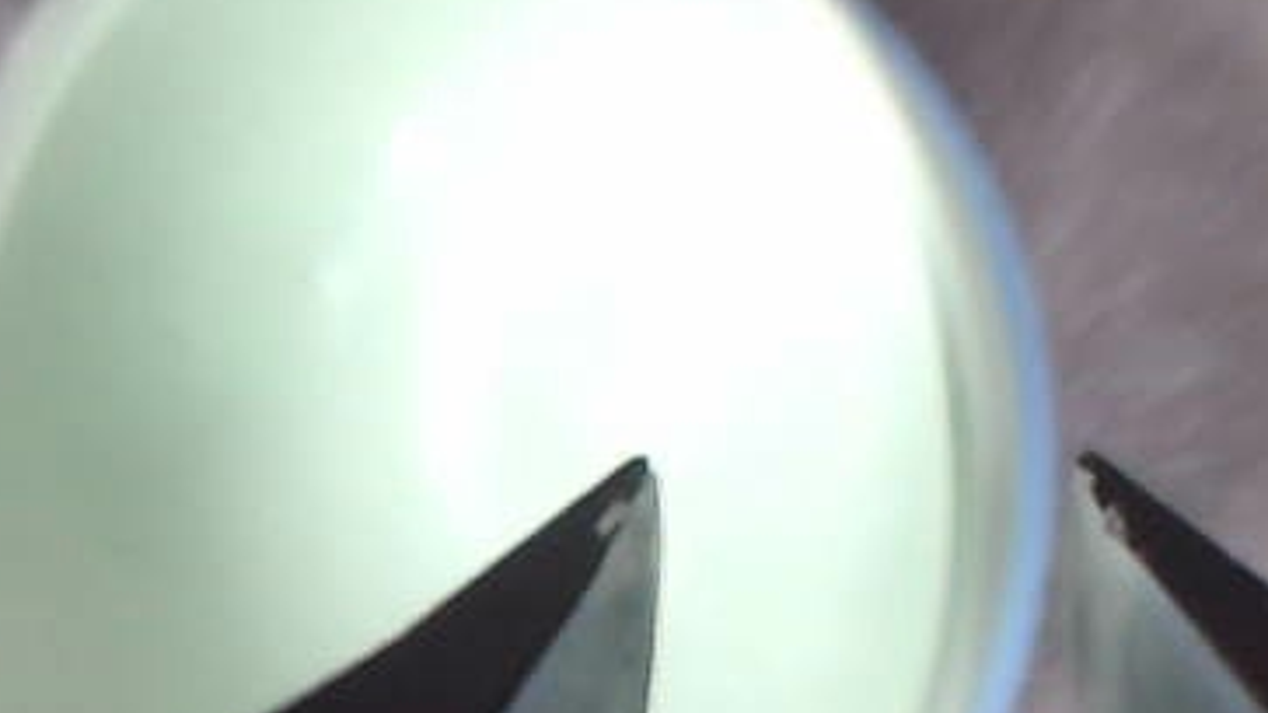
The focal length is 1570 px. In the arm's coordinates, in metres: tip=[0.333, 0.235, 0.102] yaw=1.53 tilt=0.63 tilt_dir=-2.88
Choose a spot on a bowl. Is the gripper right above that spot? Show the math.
Bowl: pixel (438, 166)
Where the gripper would land: (931, 510)
Gap right in the image ≈ -0.076 m
Gap up in the image ≈ 0.049 m
Image right, in the arm's axes = (cos(yaw), sin(yaw)) = (cos(1.53), sin(1.53)) = (0.041, 0.999)
Image up, in the arm's axes = (-sin(yaw), cos(yaw)) = (-0.999, 0.041)
Move = gap right × image right + gap up × image up = -0.076 × (0.041, 0.999) + 0.049 × (-0.999, 0.041) = (-0.052, -0.074) m
Target = tip + move = (0.333, 0.235) + (-0.052, -0.074) = (0.281, 0.161) m
Length of the move = √((-0.052)² + (-0.074)²) = 0.090 m
Lined up (within 0.02 m)? 0.090 ≥ 0.02, so no
